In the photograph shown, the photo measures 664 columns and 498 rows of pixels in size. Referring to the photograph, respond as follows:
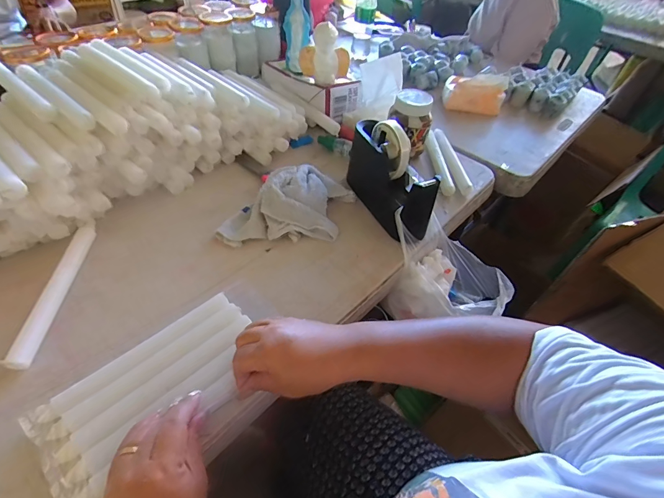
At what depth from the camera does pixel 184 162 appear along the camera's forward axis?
57.6 cm

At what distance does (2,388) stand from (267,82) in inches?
28.46

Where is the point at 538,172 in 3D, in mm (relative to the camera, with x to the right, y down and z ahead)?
(415, -154, 711)

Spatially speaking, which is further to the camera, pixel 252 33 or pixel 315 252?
pixel 252 33

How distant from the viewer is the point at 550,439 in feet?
0.918

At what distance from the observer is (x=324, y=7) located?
125.5 cm

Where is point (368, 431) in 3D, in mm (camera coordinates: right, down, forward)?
(51, 251, 488)

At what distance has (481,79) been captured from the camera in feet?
2.804

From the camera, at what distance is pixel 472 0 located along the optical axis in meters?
2.070

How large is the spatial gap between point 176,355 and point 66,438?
110 millimetres

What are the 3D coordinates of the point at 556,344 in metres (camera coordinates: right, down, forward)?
(0.200, 0.086, 0.316)

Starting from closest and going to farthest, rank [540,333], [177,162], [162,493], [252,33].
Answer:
[162,493] → [540,333] → [177,162] → [252,33]

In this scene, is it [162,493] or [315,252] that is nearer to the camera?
[162,493]

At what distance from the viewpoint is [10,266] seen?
461 mm

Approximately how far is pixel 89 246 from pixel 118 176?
10.9cm

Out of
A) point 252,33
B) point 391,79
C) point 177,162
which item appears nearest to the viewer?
point 177,162

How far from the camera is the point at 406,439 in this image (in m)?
0.476

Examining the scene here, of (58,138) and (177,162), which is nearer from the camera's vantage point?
(58,138)

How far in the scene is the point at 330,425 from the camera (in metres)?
0.520

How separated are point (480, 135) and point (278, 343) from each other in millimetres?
693

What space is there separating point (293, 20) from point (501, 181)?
55.5 cm

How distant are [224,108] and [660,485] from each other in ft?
2.145

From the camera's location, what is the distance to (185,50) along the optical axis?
0.766m
